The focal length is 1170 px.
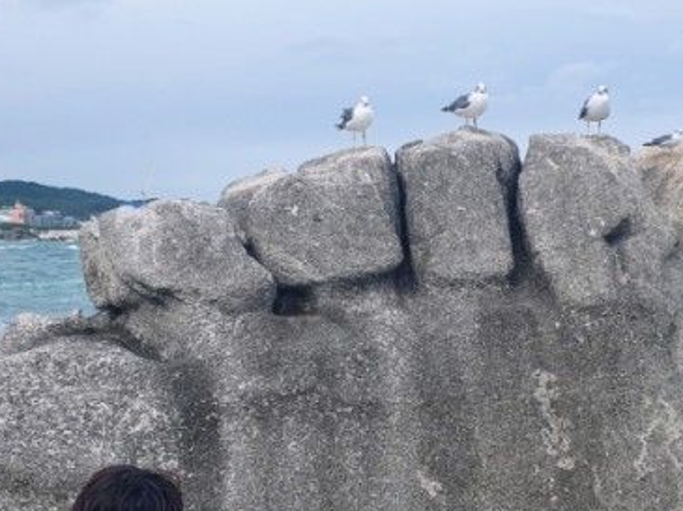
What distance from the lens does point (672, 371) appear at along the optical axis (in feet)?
26.4

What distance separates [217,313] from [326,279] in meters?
0.78

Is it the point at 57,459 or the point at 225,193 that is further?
the point at 225,193

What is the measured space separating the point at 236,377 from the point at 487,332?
1.76 metres

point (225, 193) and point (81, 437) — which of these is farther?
point (225, 193)

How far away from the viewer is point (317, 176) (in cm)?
836

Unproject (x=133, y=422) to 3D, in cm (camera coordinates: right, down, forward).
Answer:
(-127, 103, 735)

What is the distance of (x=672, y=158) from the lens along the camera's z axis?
40.7 ft

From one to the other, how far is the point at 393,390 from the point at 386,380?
0.08 m

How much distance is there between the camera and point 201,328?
7.76 m

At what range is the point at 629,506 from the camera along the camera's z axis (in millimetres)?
7580

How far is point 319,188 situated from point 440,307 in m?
1.19

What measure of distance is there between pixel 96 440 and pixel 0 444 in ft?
1.77

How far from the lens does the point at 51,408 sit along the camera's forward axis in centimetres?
731

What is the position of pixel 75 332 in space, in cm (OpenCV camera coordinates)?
(-180, 53, 821)

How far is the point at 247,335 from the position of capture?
7727mm

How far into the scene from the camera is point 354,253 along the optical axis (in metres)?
8.10

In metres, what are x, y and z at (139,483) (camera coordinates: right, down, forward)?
(-0.62, 0.70, 3.66)

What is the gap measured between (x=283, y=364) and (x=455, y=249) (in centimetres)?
151

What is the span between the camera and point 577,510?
24.9 ft
